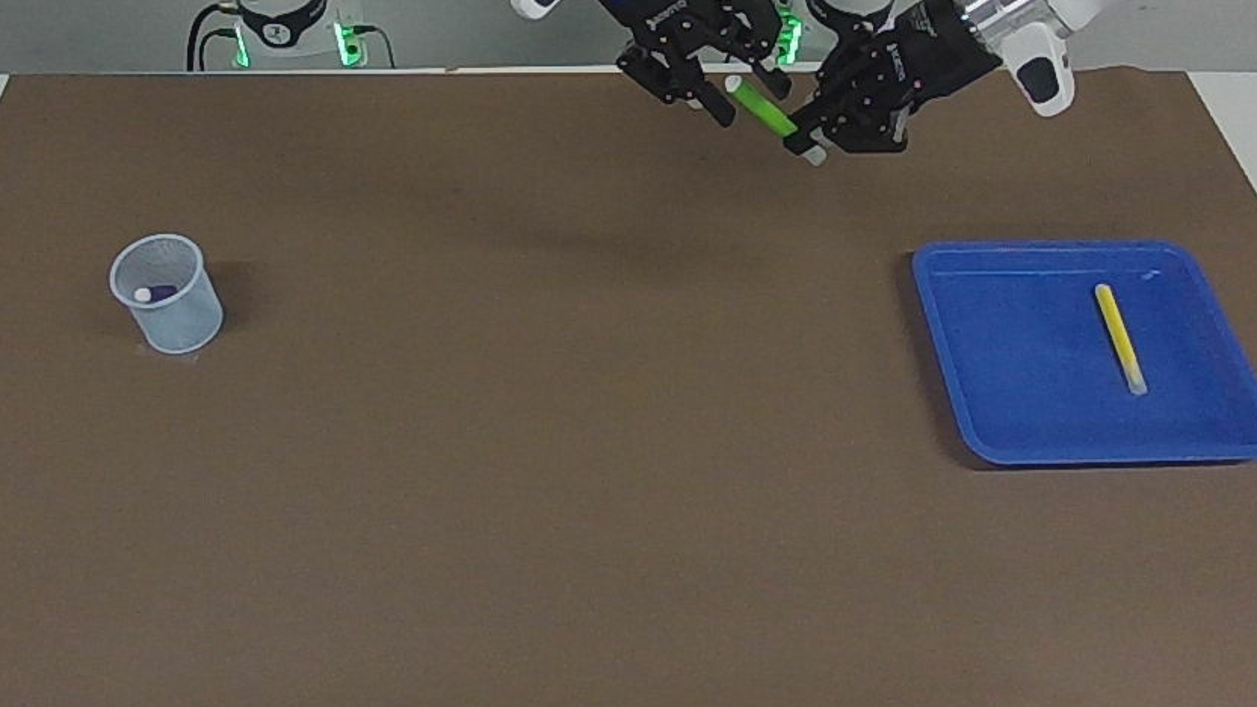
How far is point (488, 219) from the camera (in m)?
1.100
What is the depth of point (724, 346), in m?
1.005
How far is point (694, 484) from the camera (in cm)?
91.6
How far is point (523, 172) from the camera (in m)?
1.140
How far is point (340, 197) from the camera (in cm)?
111.3
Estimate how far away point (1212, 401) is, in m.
0.975
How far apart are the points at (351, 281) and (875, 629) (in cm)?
64.2
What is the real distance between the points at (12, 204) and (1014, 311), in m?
1.163
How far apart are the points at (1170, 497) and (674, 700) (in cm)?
53.4
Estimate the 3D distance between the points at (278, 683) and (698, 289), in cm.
57.2
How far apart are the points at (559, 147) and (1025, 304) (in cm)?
57.1
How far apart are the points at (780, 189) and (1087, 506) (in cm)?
46.9
